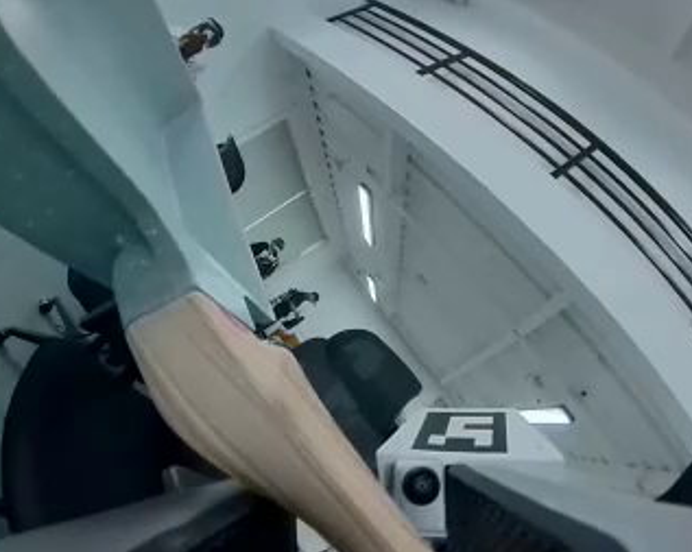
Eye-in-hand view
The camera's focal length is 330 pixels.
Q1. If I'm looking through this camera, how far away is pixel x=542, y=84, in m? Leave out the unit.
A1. 2.55

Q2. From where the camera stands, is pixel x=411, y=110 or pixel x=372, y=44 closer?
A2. pixel x=411, y=110

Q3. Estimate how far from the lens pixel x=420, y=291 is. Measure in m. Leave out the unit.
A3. 4.76

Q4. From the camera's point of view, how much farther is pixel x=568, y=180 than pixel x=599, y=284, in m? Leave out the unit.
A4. 0.43

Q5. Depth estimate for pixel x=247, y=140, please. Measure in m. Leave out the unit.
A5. 4.19

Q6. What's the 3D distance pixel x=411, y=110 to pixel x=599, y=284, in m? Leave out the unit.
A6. 1.88

